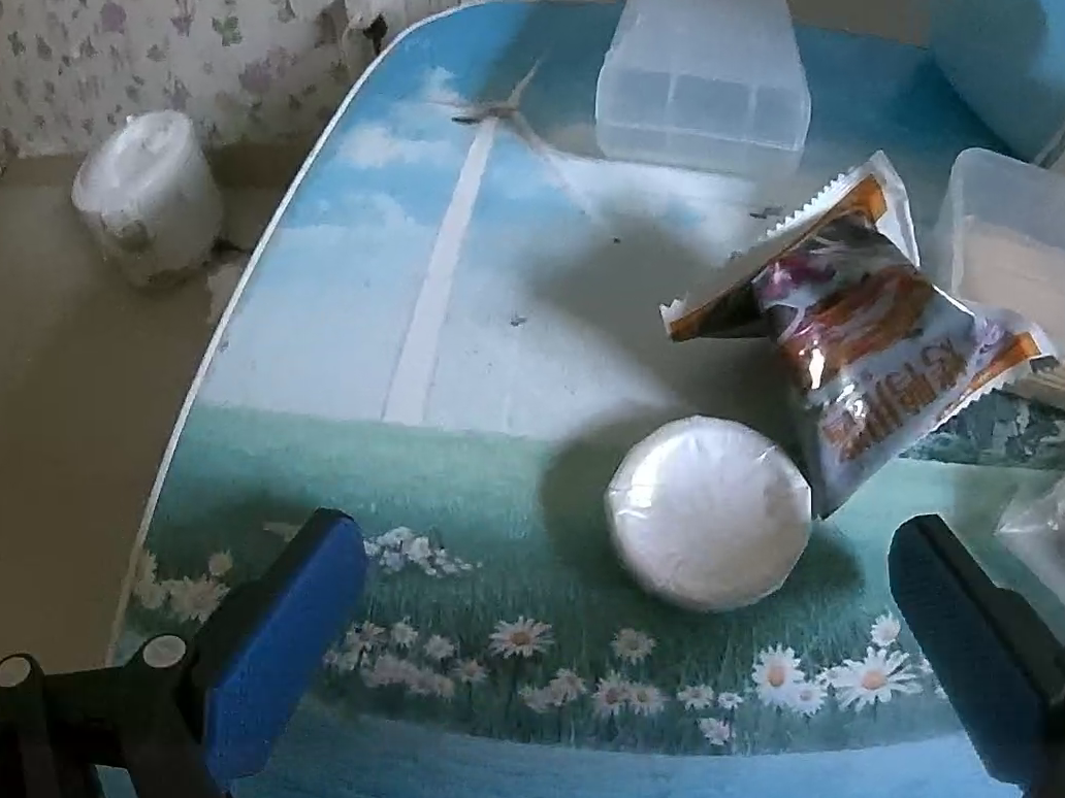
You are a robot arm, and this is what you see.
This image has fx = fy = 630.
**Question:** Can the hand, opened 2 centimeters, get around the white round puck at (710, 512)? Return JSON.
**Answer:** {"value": false}

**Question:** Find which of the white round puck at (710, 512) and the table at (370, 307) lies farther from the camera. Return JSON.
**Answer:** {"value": "table"}

